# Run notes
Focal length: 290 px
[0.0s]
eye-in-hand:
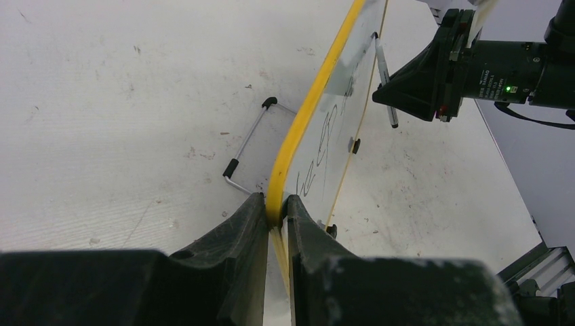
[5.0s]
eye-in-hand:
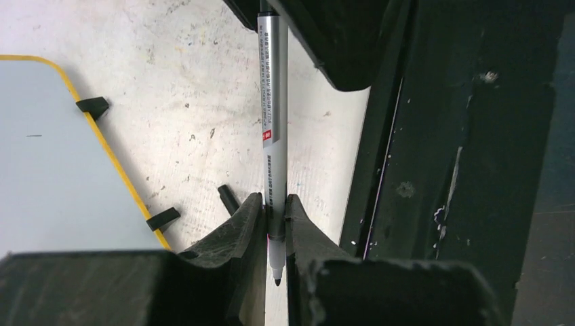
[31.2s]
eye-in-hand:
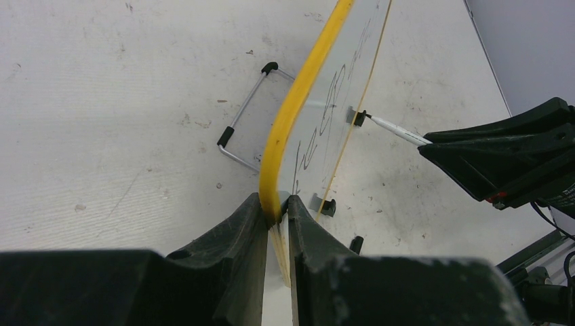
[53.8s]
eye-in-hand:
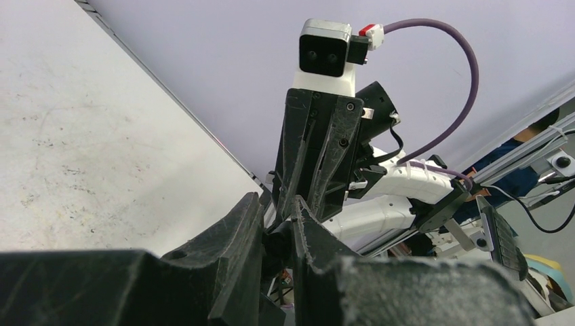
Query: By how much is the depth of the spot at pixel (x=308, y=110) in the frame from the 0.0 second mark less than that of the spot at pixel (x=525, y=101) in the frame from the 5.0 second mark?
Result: 130 millimetres
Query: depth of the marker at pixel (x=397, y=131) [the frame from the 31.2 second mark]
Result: 327 millimetres
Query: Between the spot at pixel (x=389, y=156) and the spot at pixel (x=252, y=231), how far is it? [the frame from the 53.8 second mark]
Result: 364 millimetres
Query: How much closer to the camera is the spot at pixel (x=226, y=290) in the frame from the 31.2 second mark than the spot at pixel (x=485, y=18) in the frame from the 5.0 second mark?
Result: 221 millimetres
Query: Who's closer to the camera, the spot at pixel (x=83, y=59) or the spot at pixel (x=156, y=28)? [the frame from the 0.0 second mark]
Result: The spot at pixel (x=83, y=59)
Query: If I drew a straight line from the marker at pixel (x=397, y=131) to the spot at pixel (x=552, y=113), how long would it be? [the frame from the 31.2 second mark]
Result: 133 millimetres
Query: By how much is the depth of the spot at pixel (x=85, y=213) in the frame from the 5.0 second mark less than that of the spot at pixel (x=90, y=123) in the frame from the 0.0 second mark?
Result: 51 millimetres
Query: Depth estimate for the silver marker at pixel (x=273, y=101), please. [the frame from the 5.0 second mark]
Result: 111 millimetres
